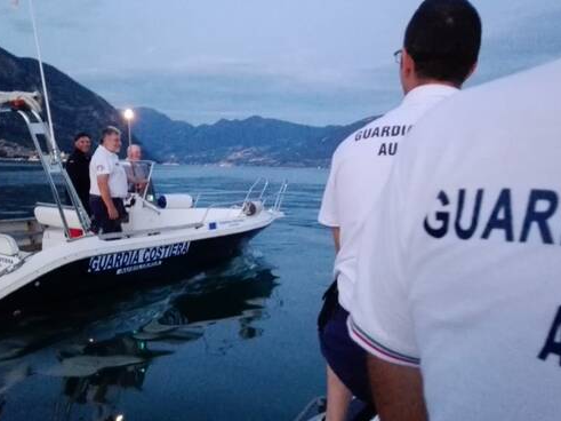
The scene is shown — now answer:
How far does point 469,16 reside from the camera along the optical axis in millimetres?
1476

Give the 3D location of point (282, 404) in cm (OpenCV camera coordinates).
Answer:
(2, 211, 483)

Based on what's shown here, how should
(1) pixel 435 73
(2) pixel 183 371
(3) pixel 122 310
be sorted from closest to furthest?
(1) pixel 435 73, (2) pixel 183 371, (3) pixel 122 310

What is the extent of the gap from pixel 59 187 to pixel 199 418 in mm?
29311

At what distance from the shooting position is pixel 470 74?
1656mm

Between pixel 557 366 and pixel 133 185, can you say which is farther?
pixel 133 185

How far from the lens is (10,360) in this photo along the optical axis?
5307mm

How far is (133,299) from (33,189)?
99.5 ft

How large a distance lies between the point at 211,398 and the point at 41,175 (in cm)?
5538

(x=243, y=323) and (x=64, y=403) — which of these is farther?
(x=243, y=323)

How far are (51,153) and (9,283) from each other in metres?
1.98

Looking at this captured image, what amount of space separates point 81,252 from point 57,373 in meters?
2.04

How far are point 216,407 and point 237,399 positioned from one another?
0.92ft

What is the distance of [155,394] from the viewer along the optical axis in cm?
477

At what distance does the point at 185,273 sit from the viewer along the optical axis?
29.5ft

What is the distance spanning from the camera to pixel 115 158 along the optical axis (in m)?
7.35

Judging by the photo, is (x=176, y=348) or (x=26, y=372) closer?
(x=26, y=372)

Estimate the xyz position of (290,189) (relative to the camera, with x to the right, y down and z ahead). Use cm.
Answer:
(93, -194, 4087)

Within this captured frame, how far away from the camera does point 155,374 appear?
5202 millimetres

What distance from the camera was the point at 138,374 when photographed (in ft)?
16.9

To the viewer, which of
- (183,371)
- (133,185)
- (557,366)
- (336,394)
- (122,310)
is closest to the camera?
(557,366)

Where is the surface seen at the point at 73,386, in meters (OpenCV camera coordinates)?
(-2.25, 1.91, 4.79)

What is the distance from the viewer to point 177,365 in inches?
216
